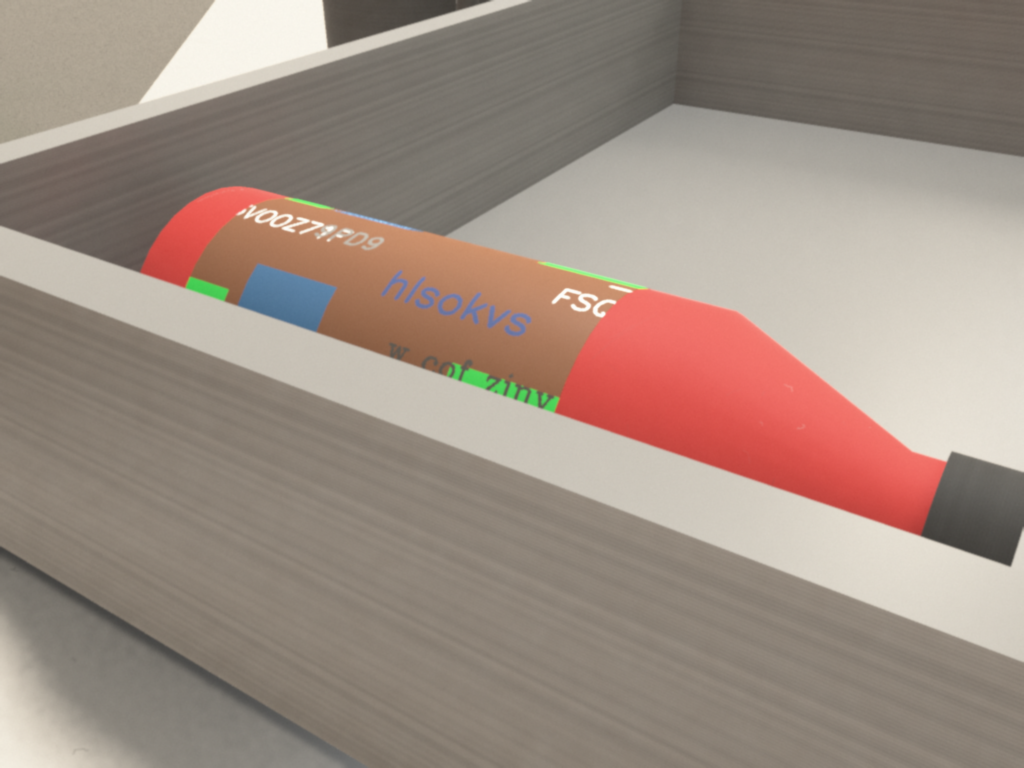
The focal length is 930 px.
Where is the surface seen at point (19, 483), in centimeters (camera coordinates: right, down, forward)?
(-9.7, 2.0, 18.4)

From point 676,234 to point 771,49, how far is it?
0.534ft

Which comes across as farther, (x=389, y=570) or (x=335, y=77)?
(x=335, y=77)

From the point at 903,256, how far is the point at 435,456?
26.2 centimetres

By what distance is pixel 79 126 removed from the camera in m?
0.217

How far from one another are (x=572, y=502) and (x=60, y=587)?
0.471 ft

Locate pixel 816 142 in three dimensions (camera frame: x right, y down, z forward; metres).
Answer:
(0.140, -0.111, 0.430)

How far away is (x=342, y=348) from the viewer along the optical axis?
0.128 meters

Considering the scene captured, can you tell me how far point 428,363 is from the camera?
0.173m

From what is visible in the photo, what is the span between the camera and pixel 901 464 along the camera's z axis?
6.07 inches

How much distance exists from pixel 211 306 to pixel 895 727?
10.5cm

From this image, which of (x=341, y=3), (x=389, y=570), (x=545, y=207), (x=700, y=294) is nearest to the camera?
(x=389, y=570)

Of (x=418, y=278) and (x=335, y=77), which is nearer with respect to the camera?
(x=418, y=278)

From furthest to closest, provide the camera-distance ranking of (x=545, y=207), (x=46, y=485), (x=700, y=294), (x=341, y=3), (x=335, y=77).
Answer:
(x=341, y=3) → (x=545, y=207) → (x=700, y=294) → (x=335, y=77) → (x=46, y=485)

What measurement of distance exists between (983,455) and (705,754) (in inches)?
5.92

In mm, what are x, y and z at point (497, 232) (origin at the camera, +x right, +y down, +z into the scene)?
(-5, -56, 345)

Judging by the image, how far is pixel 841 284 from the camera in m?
0.305

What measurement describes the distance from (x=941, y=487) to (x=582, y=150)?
0.295 metres

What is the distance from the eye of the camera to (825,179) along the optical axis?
389mm

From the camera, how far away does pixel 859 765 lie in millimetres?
97

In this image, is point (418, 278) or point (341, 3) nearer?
point (418, 278)

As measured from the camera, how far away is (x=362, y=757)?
6.20 inches

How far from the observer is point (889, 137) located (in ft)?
1.429
